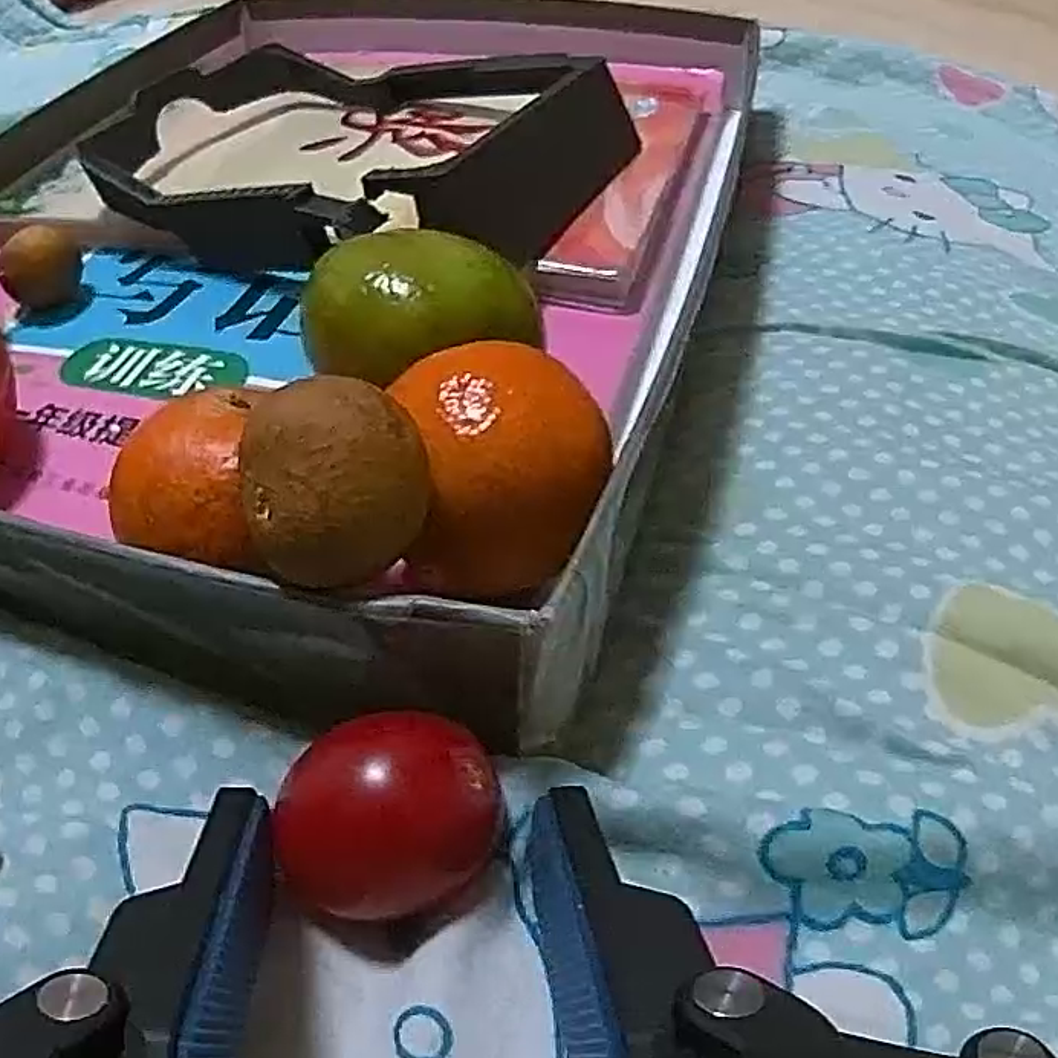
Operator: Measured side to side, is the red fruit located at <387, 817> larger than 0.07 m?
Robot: no
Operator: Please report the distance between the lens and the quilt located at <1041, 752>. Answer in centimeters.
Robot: Somewhere near 11.5 cm.
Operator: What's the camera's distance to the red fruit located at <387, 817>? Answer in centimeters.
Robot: Roughly 10.7 cm from the viewpoint.
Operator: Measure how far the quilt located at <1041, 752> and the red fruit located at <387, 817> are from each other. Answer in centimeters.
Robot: roughly 9.6 cm
